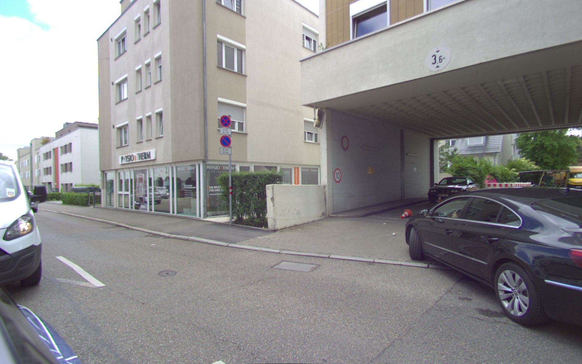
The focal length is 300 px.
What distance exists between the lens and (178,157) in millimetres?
14036

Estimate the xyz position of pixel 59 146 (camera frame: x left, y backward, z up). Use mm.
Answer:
(36840, -49155, 5374)

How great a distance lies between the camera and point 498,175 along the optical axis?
91.4 feet

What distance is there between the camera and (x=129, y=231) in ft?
36.2

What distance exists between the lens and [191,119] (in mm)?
13211

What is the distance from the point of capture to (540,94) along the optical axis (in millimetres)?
10010

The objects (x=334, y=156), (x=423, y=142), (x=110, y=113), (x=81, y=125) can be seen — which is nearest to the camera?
(x=334, y=156)

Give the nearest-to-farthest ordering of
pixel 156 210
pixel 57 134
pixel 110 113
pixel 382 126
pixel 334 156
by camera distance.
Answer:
pixel 334 156 → pixel 382 126 → pixel 156 210 → pixel 110 113 → pixel 57 134

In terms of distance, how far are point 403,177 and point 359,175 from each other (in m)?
4.72

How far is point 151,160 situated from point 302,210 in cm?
971

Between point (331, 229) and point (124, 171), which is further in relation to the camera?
point (124, 171)

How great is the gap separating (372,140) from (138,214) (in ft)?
40.9

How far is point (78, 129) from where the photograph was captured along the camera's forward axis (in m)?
47.9

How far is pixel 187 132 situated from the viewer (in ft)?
44.1

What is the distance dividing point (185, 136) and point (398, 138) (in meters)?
10.7

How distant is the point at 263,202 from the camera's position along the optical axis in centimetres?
968

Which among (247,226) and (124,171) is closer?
(247,226)

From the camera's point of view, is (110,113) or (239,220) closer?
(239,220)

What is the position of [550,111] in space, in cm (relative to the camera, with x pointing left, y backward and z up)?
(-1096, -1256, 280)

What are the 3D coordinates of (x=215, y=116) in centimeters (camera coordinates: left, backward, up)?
(312, -1337, 278)

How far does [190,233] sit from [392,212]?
7942 mm

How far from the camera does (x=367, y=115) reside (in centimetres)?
1287

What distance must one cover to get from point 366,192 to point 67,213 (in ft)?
59.9
